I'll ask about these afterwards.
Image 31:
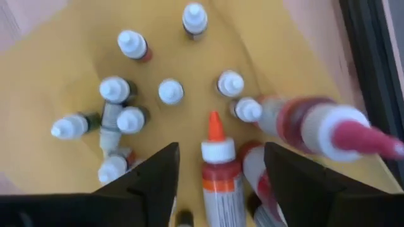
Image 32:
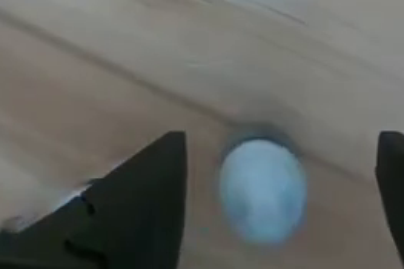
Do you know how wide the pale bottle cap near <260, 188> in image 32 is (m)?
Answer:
My estimate is 0.020 m.
